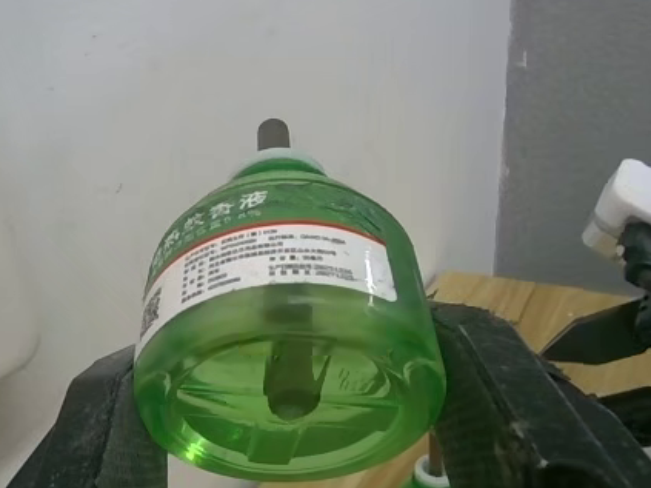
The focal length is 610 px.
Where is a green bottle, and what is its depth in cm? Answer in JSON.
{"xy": [288, 356], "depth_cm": 7.9}
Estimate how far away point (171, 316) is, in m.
0.081
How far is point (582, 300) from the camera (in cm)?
52.9
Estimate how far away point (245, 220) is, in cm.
8.6
